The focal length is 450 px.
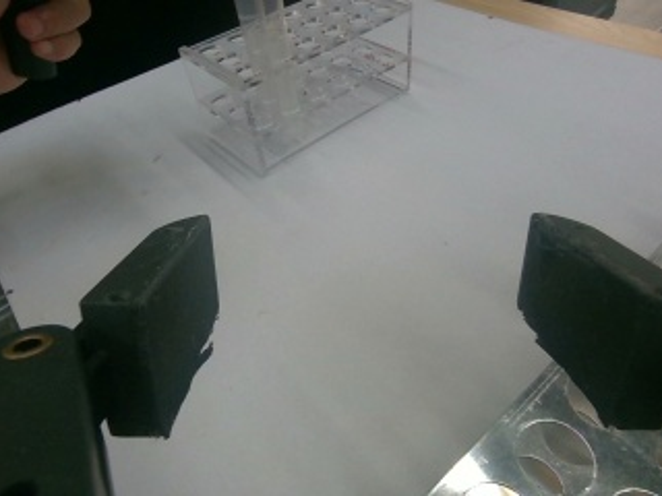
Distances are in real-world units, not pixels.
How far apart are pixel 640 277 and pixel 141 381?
3.24 inches

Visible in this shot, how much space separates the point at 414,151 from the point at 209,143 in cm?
16.2

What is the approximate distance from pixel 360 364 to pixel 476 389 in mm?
55

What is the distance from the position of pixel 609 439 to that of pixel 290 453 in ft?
0.415

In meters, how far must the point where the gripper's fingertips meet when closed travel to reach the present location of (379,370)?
0.117

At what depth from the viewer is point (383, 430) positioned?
19.7 cm

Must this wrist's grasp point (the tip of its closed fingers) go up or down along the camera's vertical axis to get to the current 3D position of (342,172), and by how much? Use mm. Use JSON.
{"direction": "up", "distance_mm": 60}

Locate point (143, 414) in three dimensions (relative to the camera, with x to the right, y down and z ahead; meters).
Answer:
(-0.031, 0.027, 0.074)

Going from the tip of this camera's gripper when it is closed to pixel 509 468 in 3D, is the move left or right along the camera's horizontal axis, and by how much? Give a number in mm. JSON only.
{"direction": "right", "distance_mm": 36}

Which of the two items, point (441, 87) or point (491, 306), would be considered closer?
point (491, 306)

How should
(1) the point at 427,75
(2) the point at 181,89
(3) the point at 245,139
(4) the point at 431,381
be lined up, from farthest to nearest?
(2) the point at 181,89
(1) the point at 427,75
(3) the point at 245,139
(4) the point at 431,381

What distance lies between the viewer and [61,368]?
0.203 feet

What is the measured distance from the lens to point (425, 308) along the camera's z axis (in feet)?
0.774

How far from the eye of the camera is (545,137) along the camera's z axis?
12.64 inches

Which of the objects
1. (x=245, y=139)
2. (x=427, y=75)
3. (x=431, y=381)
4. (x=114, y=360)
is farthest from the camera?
(x=427, y=75)

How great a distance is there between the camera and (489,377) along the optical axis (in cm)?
20.8

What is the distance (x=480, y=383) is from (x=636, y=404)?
138 mm

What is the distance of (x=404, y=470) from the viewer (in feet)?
0.607

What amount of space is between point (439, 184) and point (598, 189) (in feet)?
0.323

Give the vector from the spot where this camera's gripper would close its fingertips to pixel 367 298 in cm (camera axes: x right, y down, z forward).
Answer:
(0.9, 2.1, 13.2)

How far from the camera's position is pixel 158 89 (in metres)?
0.432

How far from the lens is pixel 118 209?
0.319m

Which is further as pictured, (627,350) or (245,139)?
(245,139)

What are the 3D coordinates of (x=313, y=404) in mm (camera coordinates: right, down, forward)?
(-8, 72, 209)

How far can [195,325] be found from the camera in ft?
0.292

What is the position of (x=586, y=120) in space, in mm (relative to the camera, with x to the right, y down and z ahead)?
(189, -94, 329)

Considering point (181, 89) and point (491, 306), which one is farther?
point (181, 89)
